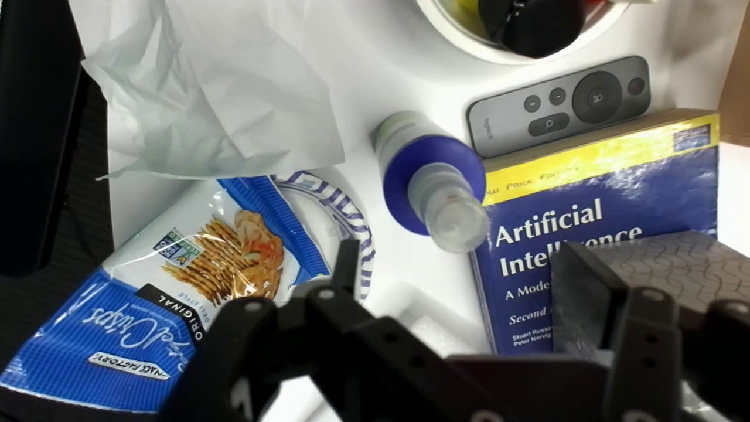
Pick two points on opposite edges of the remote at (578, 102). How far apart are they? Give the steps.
True span ≈ 14.2 cm
Endpoints: (470, 134), (650, 81)
Span in pixels = √((650 - 470)² + (134 - 81)²) = 188 px
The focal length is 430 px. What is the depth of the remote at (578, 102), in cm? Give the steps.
Depth = focal length × true span / span in pixels = 430 × 14.2 / 188 = 32.5 cm
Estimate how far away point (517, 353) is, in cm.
35.6
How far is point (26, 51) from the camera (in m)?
0.30
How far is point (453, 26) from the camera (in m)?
0.26
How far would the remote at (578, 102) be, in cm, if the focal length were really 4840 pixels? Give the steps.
Depth = focal length × true span / span in pixels = 4840 × 14.2 / 188 = 365.6 cm
